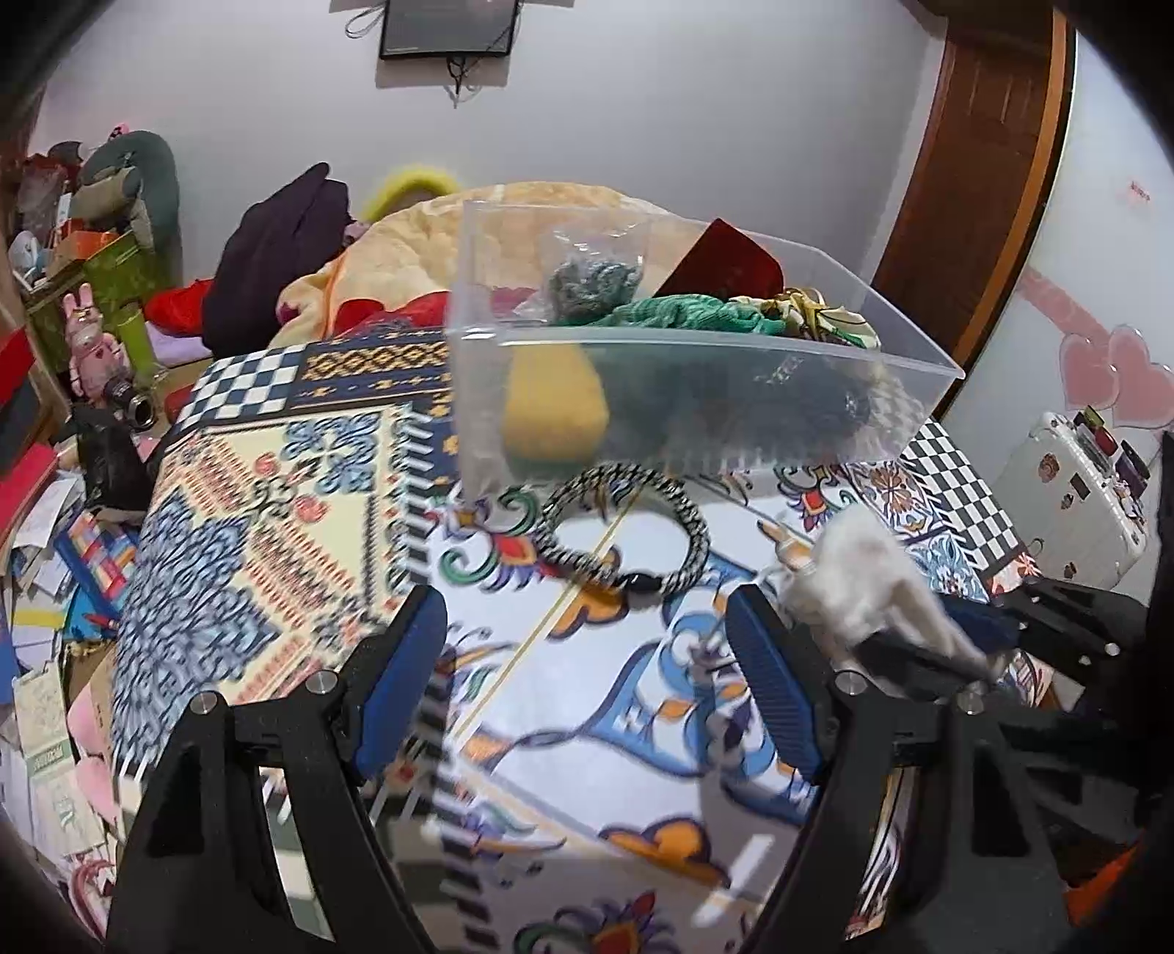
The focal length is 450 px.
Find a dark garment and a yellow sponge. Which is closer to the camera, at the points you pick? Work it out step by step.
Dark garment: at (291, 233), depth ≈ 56.6 cm
Yellow sponge: at (556, 409), depth ≈ 14.9 cm
Depths: 14.9 < 56.6
Answer: yellow sponge
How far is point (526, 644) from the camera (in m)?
0.139
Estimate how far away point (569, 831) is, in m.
0.099
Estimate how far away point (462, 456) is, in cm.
15.5
